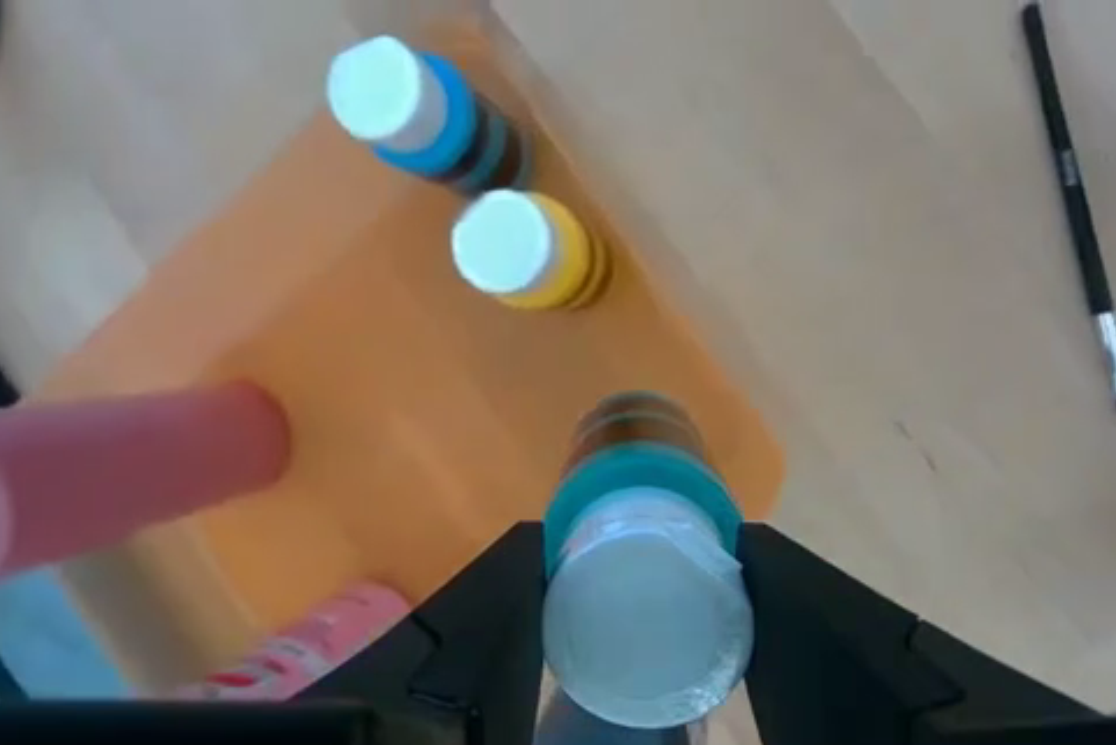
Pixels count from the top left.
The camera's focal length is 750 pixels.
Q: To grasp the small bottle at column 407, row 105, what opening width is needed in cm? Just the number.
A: 3.2
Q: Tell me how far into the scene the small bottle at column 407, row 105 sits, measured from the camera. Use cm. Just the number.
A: 20.0
